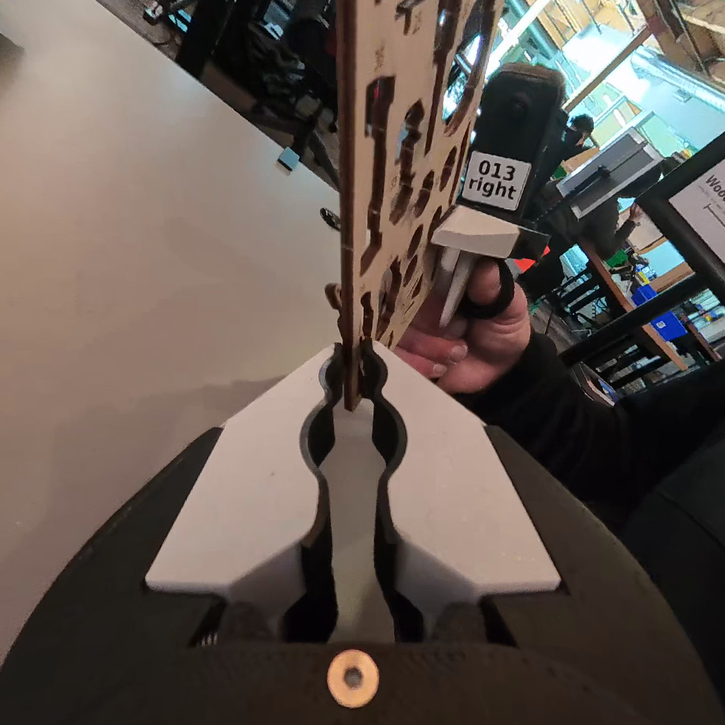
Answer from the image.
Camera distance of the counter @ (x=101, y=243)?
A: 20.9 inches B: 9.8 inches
B
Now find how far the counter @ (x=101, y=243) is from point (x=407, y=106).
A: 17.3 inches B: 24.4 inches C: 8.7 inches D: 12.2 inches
C
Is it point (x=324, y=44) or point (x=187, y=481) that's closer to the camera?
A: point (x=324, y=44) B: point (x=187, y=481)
B
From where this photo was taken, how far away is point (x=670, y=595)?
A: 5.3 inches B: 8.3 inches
B
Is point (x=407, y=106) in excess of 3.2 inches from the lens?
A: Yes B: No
A
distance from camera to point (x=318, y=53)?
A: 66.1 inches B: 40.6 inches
A
